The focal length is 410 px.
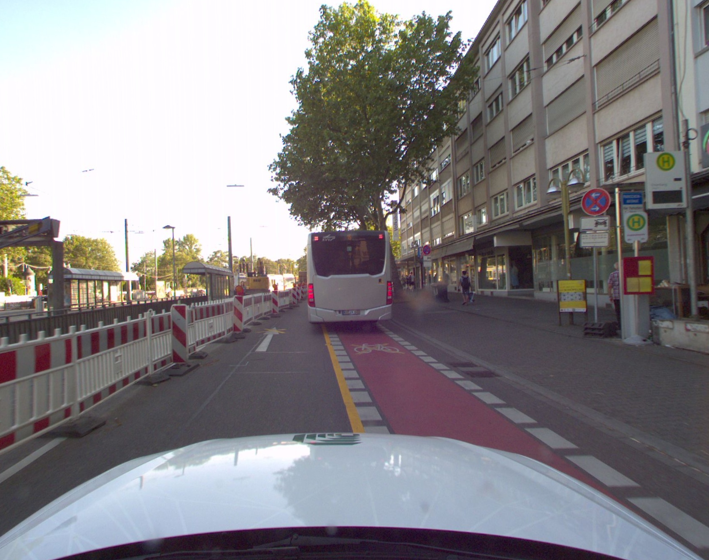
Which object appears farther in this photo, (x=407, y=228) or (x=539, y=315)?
(x=407, y=228)

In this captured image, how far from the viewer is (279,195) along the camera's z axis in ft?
82.3

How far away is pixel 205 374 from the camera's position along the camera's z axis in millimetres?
6772

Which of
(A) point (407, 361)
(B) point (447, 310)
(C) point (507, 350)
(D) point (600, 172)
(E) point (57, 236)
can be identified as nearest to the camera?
(A) point (407, 361)

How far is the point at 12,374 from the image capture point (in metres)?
3.31

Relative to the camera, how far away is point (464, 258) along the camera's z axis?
35.8m

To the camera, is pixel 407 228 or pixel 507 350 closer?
pixel 507 350

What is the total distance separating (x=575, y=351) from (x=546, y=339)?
1.44 meters

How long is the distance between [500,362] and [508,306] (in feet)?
35.7

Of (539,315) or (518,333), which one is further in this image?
(539,315)

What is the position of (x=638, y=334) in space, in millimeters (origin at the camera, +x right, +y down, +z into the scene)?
(5585, 1076, 8645)

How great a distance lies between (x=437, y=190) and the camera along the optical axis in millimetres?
37107

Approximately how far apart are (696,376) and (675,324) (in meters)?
2.22

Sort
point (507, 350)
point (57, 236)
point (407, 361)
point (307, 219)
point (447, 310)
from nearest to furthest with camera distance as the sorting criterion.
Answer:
point (407, 361) < point (507, 350) < point (57, 236) < point (447, 310) < point (307, 219)

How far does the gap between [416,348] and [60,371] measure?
7.05 meters

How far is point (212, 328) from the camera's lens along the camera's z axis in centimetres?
955

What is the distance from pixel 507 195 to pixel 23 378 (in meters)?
23.1

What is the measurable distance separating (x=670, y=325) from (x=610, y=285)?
2.58 meters

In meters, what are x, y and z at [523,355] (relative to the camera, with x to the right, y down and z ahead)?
(3.25, 1.44, 8.25)

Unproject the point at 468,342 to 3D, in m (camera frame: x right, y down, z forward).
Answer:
(2.69, 1.47, 10.11)

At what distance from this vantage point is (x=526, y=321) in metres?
13.0

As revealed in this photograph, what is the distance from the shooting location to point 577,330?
1077 centimetres

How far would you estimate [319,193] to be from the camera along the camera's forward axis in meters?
25.2
